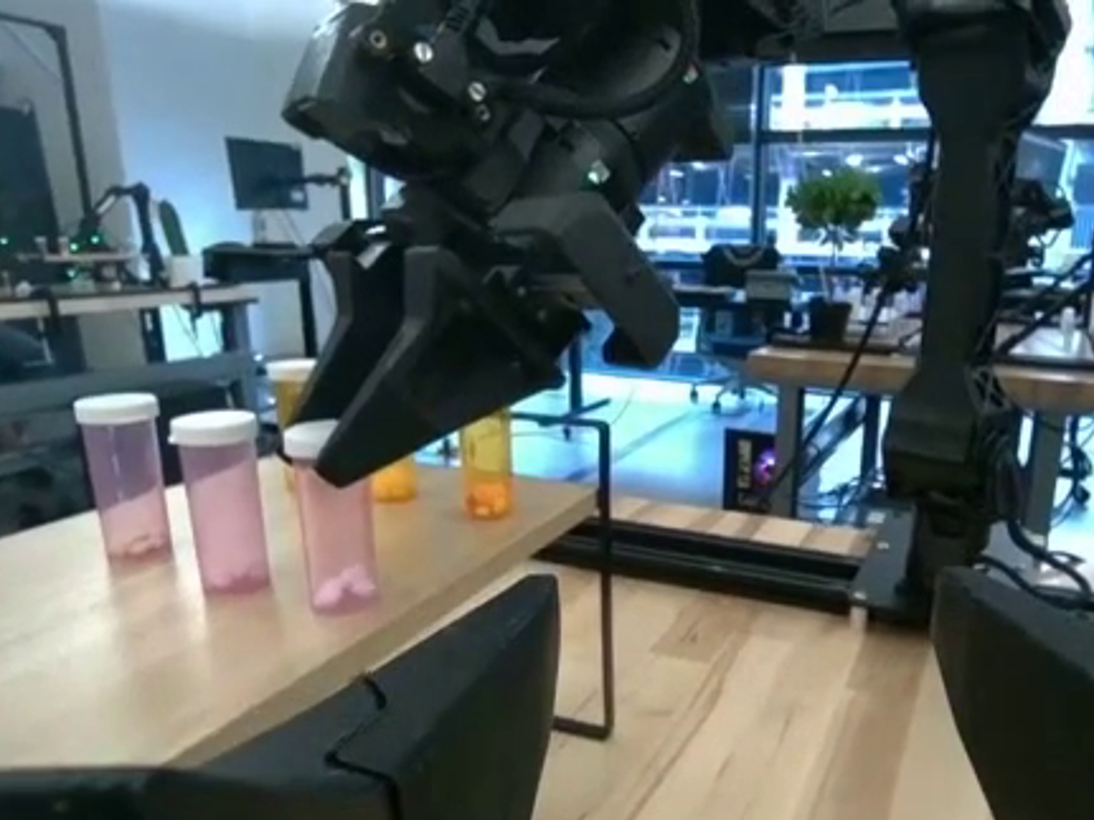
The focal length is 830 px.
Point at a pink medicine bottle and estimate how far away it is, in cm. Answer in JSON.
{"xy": [336, 509], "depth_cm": 27.6}
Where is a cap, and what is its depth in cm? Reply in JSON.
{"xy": [222, 427], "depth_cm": 27.4}
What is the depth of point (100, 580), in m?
0.297
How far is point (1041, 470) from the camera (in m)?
1.664
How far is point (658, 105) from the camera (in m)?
0.292
